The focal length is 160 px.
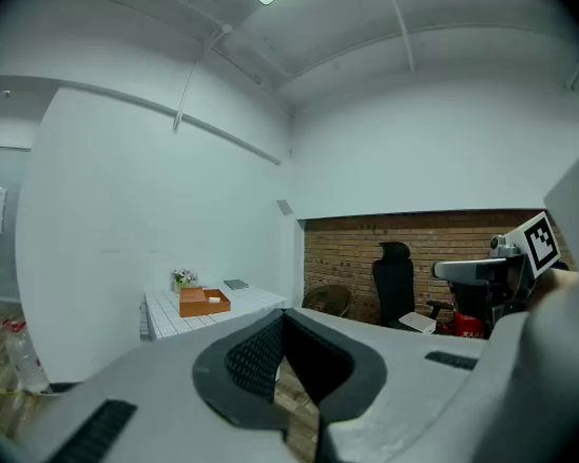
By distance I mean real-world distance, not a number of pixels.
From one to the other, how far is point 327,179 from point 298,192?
38.5 centimetres

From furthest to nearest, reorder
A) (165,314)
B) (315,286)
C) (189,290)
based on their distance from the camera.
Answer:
(315,286) > (189,290) > (165,314)

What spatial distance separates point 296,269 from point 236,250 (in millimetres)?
823

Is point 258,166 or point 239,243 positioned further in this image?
point 258,166

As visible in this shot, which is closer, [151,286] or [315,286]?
[151,286]

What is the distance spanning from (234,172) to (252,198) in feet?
1.066

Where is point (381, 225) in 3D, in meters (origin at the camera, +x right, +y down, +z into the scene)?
(0.928, -0.064, 1.504)

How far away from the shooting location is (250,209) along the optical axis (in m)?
1.588

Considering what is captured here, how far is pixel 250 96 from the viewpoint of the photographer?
146.9 cm

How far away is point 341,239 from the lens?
175.6 centimetres

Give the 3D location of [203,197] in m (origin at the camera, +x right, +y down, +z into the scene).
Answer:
(-0.707, -0.280, 1.187)

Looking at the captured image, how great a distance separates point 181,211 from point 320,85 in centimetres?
225.1

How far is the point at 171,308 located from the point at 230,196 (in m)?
1.037

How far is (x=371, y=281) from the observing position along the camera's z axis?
1.523 m

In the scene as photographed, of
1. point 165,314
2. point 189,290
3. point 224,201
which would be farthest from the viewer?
point 224,201

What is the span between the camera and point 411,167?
122.5cm

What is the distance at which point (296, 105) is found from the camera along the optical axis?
2029mm

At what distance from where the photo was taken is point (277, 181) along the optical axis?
193.0cm

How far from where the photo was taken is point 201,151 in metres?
1.158

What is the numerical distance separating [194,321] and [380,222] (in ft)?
5.615

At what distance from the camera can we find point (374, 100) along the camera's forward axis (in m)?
1.405

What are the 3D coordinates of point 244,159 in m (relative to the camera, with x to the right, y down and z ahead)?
(-0.461, -0.743, 1.521)

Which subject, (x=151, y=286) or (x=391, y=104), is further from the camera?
(x=391, y=104)
